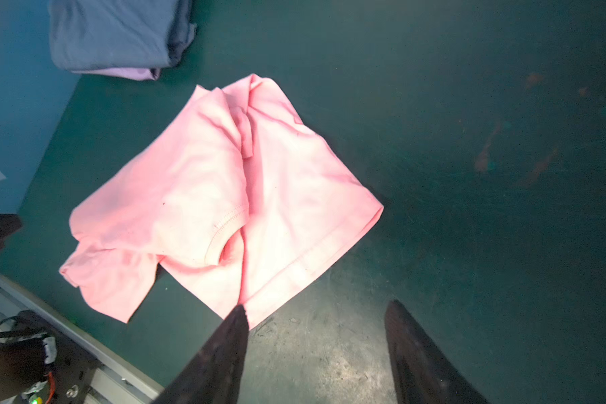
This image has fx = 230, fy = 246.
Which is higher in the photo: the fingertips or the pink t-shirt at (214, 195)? the pink t-shirt at (214, 195)
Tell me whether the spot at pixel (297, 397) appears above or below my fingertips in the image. below
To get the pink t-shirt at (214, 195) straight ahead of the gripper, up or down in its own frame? down
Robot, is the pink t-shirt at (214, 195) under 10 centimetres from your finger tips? no
